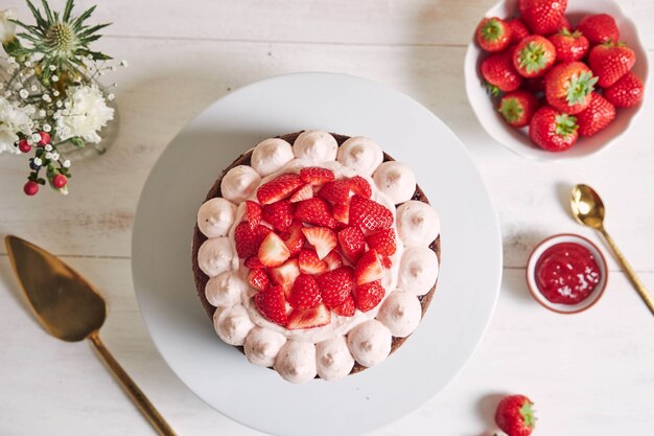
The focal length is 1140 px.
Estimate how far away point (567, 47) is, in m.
1.02
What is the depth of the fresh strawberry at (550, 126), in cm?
102.4
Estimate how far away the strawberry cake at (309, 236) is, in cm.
93.1
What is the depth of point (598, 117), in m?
1.03
